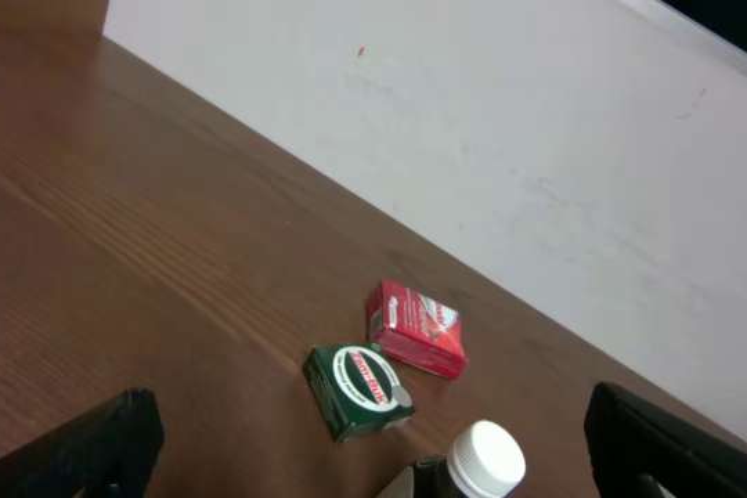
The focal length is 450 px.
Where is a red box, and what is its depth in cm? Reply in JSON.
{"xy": [412, 324], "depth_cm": 38.4}
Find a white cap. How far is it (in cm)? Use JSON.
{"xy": [484, 461], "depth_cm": 19.1}
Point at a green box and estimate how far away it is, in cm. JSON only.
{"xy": [364, 400], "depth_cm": 30.1}
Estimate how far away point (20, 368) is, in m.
0.237
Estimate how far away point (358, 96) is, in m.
0.586
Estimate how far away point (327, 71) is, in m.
0.585
